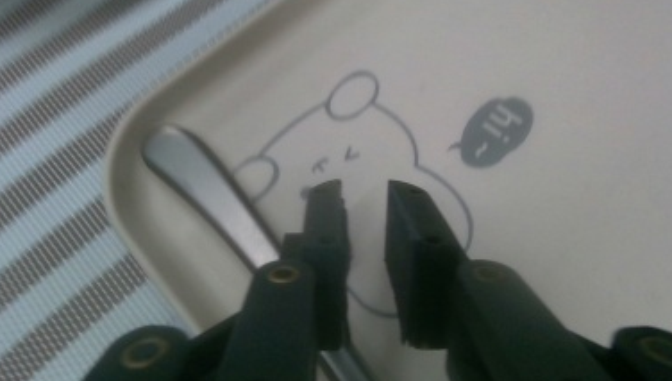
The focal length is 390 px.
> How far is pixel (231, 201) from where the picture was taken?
about 5.0 inches
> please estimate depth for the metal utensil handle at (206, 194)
about 5.0 inches
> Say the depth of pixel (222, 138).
about 5.2 inches
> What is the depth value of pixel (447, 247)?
about 2.9 inches
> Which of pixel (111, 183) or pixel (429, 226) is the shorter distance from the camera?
pixel (429, 226)
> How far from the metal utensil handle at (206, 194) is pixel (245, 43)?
about 2.2 inches
